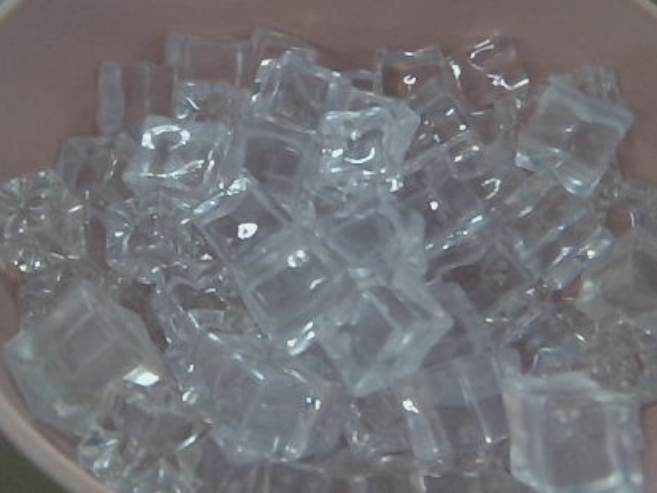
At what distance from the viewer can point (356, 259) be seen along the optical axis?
19.4 cm

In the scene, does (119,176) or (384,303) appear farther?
(119,176)

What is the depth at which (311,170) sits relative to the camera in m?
0.209

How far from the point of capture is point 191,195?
200mm

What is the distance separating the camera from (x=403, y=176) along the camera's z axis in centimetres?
21.2

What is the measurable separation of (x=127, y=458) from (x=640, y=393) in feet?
0.384

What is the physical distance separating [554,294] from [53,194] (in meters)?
0.134

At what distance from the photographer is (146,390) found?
160 millimetres

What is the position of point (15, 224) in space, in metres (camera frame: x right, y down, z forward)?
(-0.077, -0.005, 0.180)

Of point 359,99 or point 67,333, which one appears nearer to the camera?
point 67,333

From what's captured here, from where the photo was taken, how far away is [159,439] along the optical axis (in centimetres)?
15.7

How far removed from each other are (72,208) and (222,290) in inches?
1.75

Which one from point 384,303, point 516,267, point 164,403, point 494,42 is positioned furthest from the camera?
point 494,42

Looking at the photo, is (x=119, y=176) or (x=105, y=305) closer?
(x=105, y=305)

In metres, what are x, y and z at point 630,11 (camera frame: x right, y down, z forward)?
(0.088, -0.069, 0.213)

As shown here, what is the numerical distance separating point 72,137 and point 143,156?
0.025m

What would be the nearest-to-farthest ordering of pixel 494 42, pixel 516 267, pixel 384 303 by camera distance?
pixel 384 303 → pixel 516 267 → pixel 494 42

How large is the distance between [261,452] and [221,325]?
36mm

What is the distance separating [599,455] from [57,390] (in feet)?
0.370

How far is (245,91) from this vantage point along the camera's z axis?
22.6 centimetres

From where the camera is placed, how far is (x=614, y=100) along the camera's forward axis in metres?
0.216

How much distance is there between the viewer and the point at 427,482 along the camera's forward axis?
16.6 centimetres

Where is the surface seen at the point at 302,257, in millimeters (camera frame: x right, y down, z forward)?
(-7, 3, 189)
